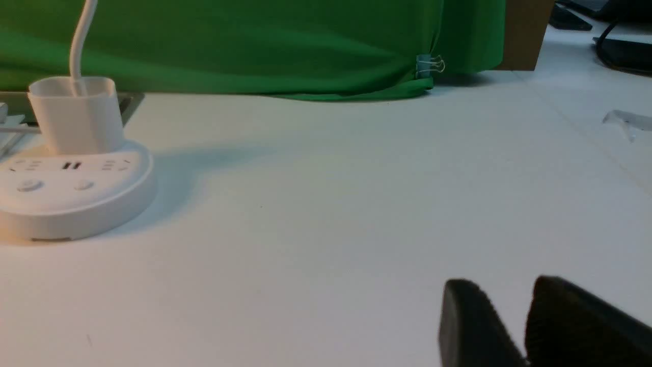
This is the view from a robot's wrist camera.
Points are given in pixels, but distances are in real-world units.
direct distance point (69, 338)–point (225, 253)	118 millimeters
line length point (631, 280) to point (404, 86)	373 millimeters
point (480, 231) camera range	402 millimeters
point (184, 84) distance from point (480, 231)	436 millimeters
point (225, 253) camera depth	369 millimeters
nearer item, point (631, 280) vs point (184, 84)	point (631, 280)
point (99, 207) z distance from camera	372 millimeters
